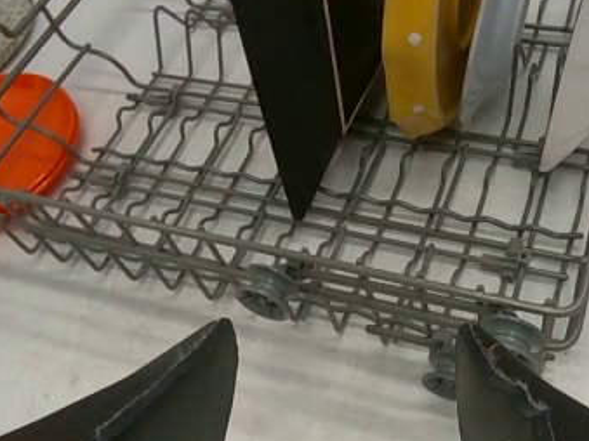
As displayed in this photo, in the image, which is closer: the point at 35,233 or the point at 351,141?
the point at 35,233

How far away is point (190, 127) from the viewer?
0.541 meters

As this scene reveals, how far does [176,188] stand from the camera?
50.6cm

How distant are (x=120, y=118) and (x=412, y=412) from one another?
13.36 inches

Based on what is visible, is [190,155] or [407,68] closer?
[407,68]

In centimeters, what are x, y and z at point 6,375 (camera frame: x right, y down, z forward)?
(-18.3, 10.0, 45.0)

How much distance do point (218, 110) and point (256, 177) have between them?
0.084 meters

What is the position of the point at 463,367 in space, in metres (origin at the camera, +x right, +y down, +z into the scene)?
(0.035, 0.030, 0.136)

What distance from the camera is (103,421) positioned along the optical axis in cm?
9.1

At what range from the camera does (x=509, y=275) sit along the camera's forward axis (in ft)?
1.289

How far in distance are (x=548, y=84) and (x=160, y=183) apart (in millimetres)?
289

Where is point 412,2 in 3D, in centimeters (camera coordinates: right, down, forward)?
(6.0, -11.0, 34.7)

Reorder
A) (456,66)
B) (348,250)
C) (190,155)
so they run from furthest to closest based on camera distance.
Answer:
1. (190,155)
2. (348,250)
3. (456,66)

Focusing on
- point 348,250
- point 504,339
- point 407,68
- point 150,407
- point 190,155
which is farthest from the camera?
point 190,155

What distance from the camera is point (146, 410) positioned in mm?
94

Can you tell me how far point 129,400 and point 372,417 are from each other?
0.292 meters

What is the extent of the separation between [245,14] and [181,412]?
247 millimetres

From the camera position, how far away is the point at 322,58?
1.222 ft

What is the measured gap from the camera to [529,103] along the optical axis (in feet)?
1.528

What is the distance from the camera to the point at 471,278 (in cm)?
40.3

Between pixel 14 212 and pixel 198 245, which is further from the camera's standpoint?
pixel 198 245

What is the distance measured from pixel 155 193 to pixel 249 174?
6.8 cm

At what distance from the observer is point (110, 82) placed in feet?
1.967
